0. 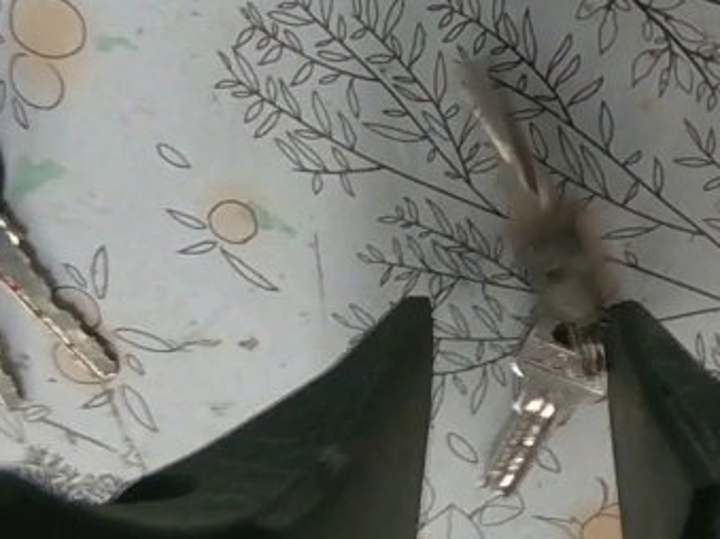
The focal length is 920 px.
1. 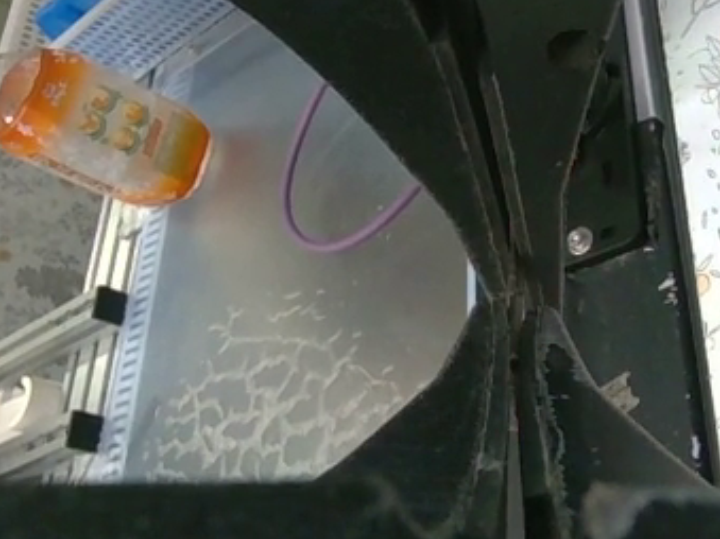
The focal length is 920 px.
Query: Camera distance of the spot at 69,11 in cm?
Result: 87.4 cm
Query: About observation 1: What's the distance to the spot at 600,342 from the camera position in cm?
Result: 44.0 cm
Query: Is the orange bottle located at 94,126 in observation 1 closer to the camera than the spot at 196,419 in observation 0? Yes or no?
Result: no
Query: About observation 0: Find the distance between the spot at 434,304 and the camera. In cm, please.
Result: 15.8 cm
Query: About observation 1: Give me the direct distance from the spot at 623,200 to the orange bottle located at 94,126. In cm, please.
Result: 43.8 cm
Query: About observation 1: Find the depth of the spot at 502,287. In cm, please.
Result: 16.3 cm
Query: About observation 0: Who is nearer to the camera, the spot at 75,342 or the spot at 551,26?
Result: the spot at 551,26
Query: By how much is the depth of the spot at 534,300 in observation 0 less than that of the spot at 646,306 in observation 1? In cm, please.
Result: 27.3 cm
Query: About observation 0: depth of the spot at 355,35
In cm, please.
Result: 14.3 cm
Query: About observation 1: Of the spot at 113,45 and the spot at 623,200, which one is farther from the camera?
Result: the spot at 113,45
